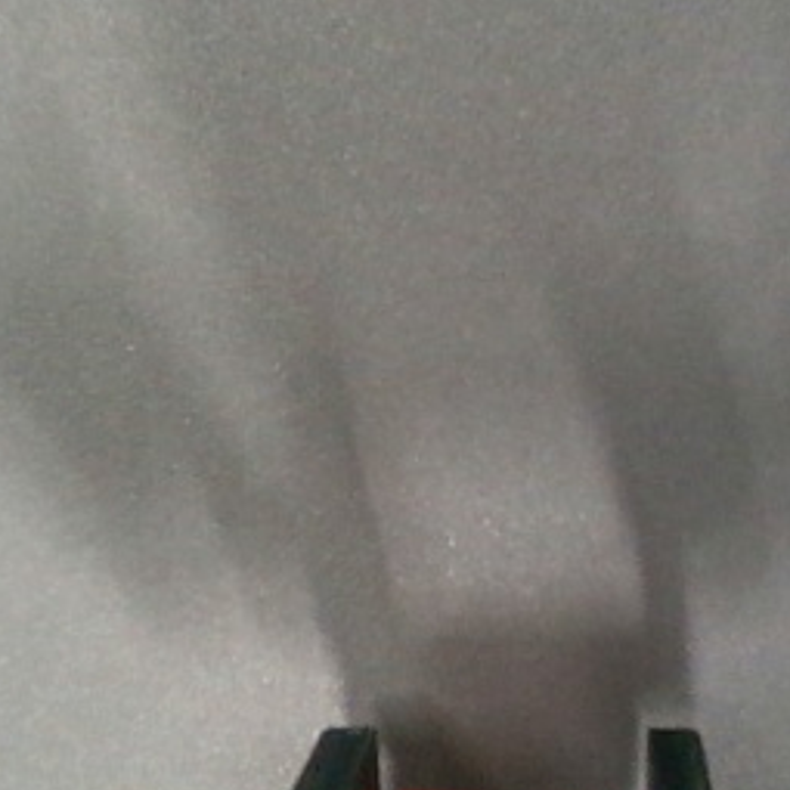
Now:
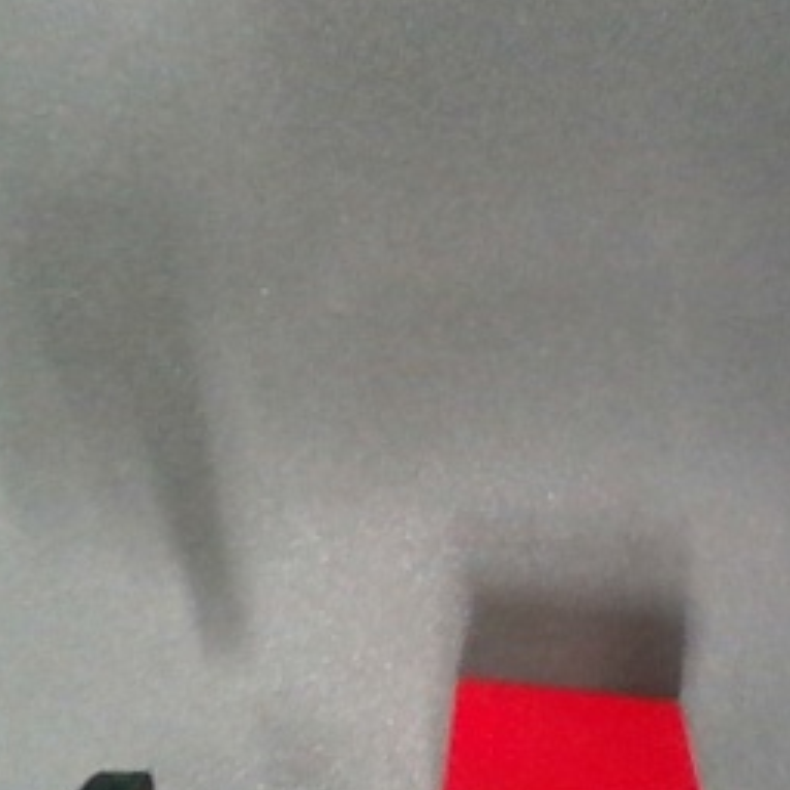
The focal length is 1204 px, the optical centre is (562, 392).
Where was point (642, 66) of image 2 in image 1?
[512, 87]
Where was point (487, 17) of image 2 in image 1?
[344, 45]
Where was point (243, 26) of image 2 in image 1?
[84, 72]
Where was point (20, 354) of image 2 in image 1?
out of view
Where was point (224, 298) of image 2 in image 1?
[88, 360]
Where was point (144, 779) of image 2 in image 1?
on the gripper
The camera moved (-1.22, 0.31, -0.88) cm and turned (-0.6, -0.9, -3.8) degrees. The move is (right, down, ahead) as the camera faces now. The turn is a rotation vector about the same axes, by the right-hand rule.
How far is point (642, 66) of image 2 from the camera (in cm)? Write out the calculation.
Match in image 1: (512, 87)
Lens distortion: small
With the camera's turn undone = (512, 87) rotated by (0.6, 0.9, 3.8) degrees = (552, 72)
Shift in x = 552 - 642 = -90 px
Pixels from centre = 552 - 562 = -10 px
Depth = (focal length * move right - pixels from centre * move ahead) / shift = (1204 * (-1.22) - (-10) * (-0.88)) / (-90) = (-1468.88 - 8.8) / (-90) = -1477.68 / (-90) = 16.4 cm
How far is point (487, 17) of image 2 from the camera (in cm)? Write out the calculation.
Match in image 1: (344, 45)
Lens distortion: small
With the camera's turn undone = (344, 45) rotated by (0.6, 0.9, 3.8) degrees = (387, 19)
Shift in x = 387 - 487 = -100 px
Pixels from centre = 387 - 562 = -175 px
Depth = (focal length * move right - pixels from centre * move ahead) / shift = (1204 * (-1.22) - (-175) * (-0.88)) / (-100) = (-1468.88 - 154) / (-100) = -1622.88 / (-100) = 16.2 cm
